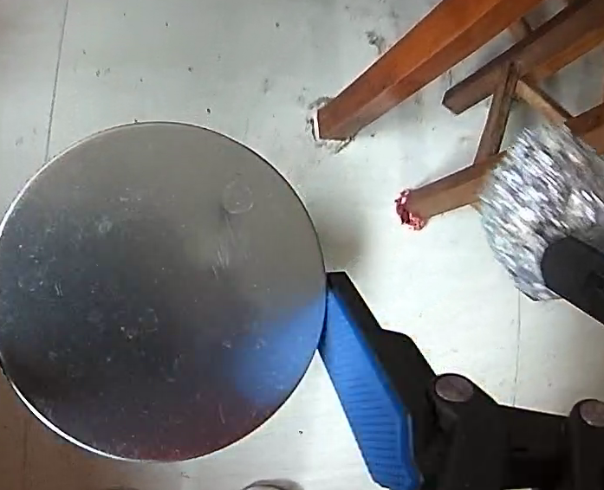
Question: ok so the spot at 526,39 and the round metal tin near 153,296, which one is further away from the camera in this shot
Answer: spot at 526,39

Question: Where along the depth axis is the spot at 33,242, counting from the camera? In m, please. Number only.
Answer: 0.089

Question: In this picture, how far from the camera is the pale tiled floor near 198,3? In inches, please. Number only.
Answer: 28.5

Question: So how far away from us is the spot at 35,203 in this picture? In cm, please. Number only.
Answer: 9.0

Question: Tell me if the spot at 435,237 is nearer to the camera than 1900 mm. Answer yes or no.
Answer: Yes

